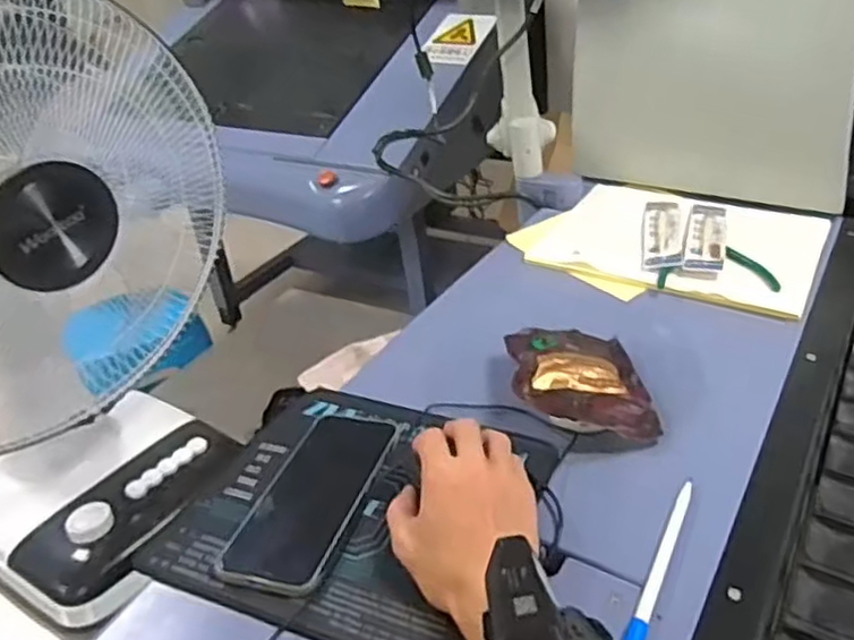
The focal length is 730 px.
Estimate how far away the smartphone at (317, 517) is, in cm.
55.6
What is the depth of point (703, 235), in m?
0.87
